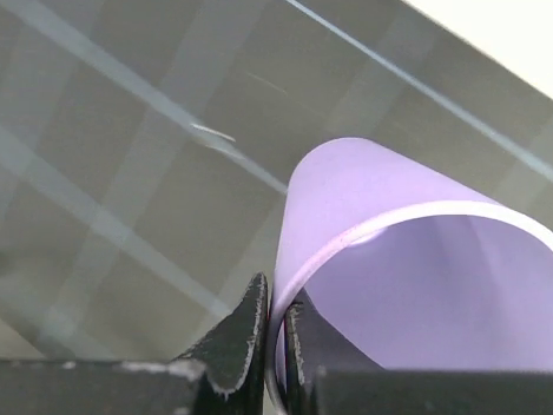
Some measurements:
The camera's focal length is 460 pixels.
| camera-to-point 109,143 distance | 36 cm |
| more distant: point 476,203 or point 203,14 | Point 203,14 |
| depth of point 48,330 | 40 cm |
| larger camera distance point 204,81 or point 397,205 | Point 204,81 |
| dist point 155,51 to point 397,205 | 29 cm |
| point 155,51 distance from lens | 34 cm |
